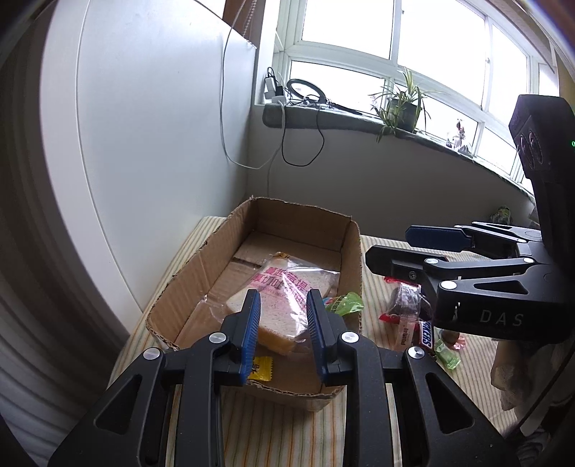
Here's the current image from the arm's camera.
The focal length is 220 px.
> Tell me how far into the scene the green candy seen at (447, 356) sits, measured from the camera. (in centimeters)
19.2cm
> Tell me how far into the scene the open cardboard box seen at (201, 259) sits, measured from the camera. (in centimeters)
23.3cm
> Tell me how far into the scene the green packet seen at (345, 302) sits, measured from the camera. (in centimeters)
19.1cm
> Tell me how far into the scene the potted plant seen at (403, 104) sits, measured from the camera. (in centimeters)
55.6cm
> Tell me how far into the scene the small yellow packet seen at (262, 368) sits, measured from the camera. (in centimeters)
17.6cm
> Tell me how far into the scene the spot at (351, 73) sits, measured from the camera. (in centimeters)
106.5cm
